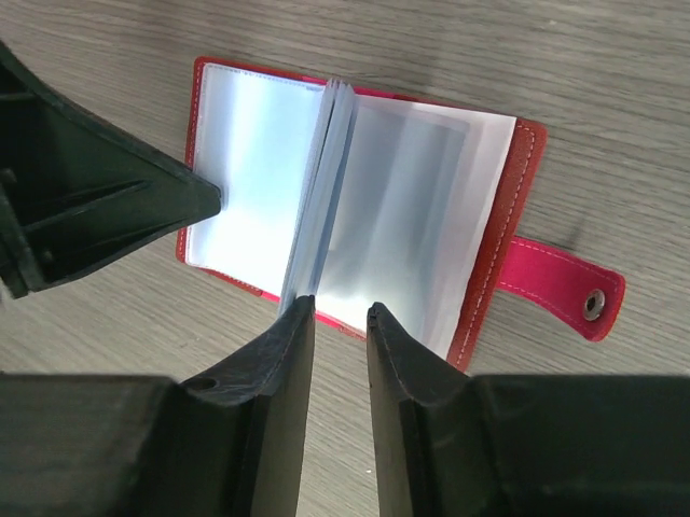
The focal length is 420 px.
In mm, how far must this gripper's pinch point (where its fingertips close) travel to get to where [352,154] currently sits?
66

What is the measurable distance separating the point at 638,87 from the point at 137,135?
22.9 cm

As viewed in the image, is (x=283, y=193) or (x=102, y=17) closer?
(x=283, y=193)

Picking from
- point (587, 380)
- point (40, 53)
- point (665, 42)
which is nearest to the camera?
point (587, 380)

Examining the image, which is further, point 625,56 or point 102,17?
point 102,17

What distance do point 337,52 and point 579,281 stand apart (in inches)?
5.06

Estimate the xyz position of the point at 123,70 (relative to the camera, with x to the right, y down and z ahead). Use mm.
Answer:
(-120, -101, 224)

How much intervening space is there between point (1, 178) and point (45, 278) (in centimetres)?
3.4

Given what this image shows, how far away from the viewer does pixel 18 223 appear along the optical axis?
129 millimetres

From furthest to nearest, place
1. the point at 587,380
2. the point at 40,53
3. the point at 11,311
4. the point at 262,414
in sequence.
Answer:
the point at 11,311 → the point at 40,53 → the point at 262,414 → the point at 587,380

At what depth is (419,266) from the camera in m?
0.171

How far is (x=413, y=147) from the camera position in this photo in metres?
0.164

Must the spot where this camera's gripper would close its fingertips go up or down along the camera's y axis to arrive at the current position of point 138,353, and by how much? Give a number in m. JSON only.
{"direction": "down", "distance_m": 0.042}

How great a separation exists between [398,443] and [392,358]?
0.027 metres

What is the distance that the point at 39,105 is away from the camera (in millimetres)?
130

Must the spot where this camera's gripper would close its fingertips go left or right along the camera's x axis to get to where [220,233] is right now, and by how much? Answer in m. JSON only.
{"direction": "left", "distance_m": 0.060}

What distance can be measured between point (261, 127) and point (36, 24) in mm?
172

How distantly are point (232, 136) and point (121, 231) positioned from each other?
2.58 inches

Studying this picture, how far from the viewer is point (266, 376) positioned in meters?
0.081

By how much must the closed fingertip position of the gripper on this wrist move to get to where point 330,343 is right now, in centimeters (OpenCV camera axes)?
(-0.5, 2.3, 5.3)

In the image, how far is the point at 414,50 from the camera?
6.38 inches

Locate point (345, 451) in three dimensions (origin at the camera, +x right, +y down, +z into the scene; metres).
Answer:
(-0.001, 0.097, 0.211)

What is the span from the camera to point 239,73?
18.8cm

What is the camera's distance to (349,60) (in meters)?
0.173

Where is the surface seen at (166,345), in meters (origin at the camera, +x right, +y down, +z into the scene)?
(-0.107, 0.052, 0.250)

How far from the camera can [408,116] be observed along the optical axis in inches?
6.40

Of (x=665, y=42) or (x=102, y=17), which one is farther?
(x=102, y=17)
